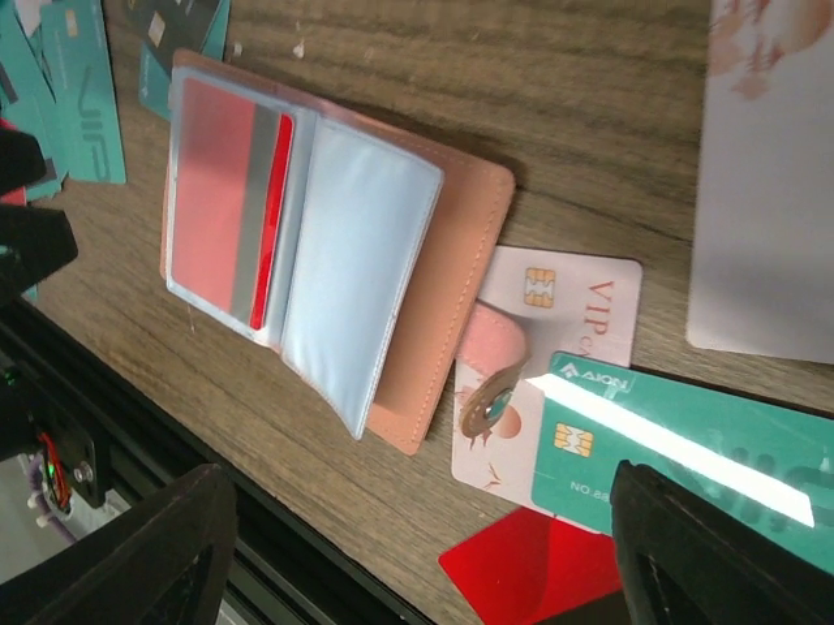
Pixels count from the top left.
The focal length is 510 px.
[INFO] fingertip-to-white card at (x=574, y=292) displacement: Right 43 mm, up 16 mm and forward 61 mm
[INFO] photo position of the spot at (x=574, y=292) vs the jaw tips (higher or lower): Higher
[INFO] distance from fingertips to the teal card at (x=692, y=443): 82 mm
